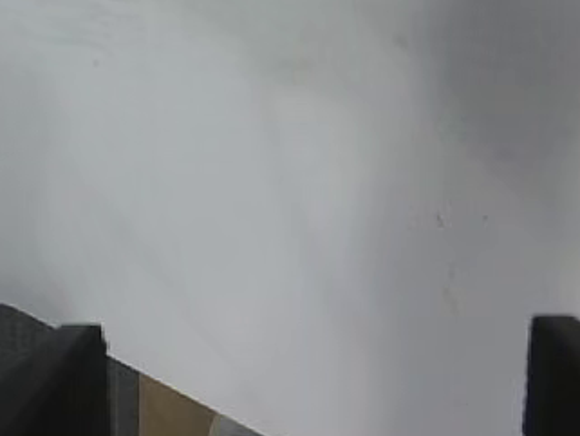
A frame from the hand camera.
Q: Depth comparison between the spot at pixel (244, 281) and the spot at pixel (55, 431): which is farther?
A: the spot at pixel (244, 281)
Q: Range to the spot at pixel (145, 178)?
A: 429mm
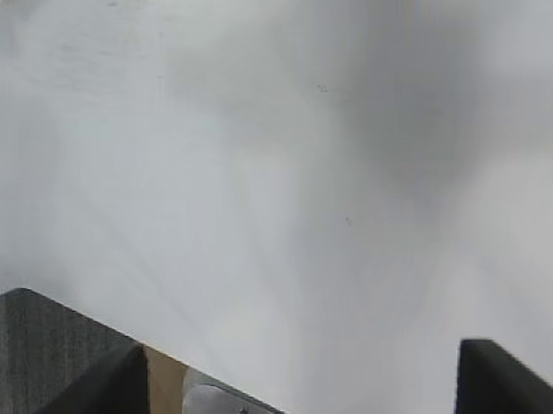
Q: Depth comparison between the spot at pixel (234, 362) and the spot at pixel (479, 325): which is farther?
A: the spot at pixel (234, 362)
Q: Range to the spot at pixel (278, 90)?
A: 349mm
